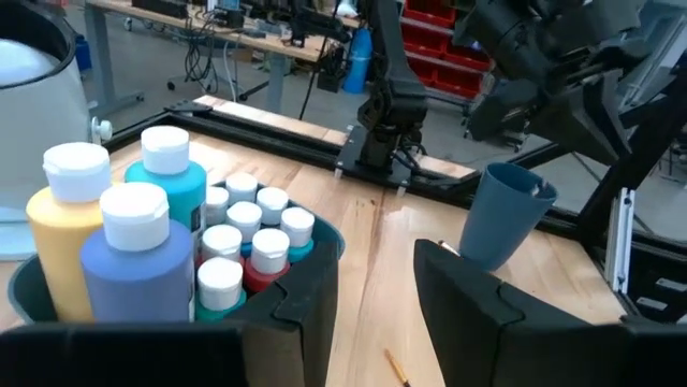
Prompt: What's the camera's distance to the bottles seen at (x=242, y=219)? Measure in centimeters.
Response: 26.9 centimeters

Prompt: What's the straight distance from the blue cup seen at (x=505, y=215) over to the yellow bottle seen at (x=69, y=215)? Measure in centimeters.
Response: 39.0 centimeters

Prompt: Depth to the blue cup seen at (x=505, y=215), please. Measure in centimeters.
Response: 39.4 centimeters

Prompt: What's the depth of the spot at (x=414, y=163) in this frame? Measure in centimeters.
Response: 61.9 centimeters

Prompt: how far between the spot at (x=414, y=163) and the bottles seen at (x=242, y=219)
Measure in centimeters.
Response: 41.1 centimeters

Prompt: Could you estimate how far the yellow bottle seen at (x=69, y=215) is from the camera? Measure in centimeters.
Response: 17.6 centimeters

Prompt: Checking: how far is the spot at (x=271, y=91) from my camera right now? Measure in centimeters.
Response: 232.8 centimeters

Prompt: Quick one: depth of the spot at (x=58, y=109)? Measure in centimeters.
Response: 26.3 centimeters

